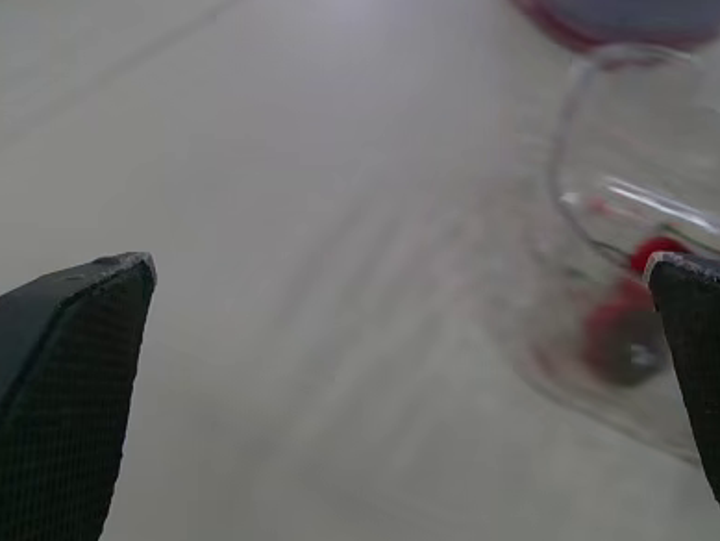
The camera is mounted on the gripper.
Point x=493, y=449 is how far from point x=500, y=469? Use cm. Number only.
0.7
Please give distance of point x=32, y=488 from point x=413, y=425. Use cm. Number only.
19.6
What's the camera's distance to point x=493, y=449? Use cm. Number only.
25.3
I'd like the distance from the camera to point x=500, y=469. Use cm. Number only.
24.8
What's the range from the camera to point x=413, y=425? Use cm. Number only.
25.2
